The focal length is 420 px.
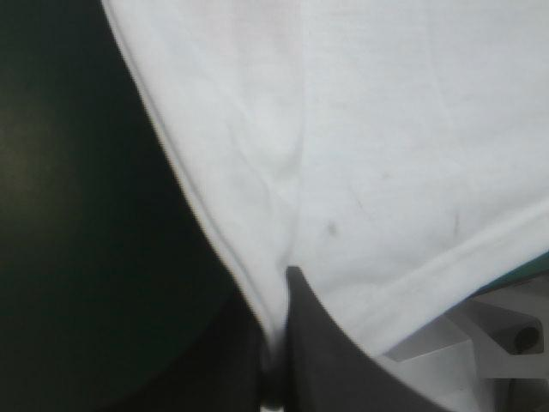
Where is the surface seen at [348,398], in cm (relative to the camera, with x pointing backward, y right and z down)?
(-6.1, 1.1, 3.0)

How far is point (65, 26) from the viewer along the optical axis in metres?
0.14

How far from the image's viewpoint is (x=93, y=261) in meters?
0.16

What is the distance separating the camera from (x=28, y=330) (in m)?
0.16

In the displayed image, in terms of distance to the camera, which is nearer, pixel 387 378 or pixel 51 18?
pixel 387 378

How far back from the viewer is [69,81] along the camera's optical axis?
0.457 feet

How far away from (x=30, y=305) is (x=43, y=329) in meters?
0.01

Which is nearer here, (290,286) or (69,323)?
(290,286)

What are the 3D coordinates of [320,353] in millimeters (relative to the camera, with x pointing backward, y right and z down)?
(-75, 9, 30)

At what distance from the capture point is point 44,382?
0.546 ft

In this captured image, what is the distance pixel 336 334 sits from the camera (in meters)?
0.08

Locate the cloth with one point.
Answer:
[343,172]

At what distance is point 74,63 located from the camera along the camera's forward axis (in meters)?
0.14

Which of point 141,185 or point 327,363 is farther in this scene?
point 141,185

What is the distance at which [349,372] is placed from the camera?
69 mm

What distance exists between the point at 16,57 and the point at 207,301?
0.354ft

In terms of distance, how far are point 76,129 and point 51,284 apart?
0.06m
